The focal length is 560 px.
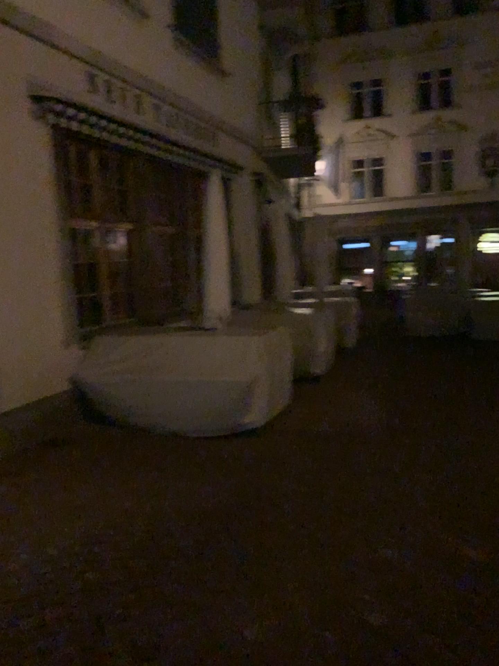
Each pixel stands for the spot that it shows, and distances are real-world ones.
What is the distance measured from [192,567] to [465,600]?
1344 mm

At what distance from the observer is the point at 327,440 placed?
194 inches

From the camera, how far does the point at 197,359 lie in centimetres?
496

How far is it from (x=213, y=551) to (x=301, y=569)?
1.60 ft

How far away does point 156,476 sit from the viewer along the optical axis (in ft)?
13.4

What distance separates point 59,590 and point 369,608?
1.47 m

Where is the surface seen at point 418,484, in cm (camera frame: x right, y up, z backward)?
(122, -114, -401)

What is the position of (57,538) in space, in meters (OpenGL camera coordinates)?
(-1.08, -1.21, -3.16)

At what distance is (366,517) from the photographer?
348 cm

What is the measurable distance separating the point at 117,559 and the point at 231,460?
1591 millimetres

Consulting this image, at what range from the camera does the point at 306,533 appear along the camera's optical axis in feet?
10.7

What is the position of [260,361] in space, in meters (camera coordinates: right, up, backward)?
(0.10, -0.31, -4.81)

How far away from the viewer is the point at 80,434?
4.98m

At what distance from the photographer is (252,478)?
13.3ft

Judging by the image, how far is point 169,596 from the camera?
2.63 meters

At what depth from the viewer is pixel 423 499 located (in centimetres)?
377
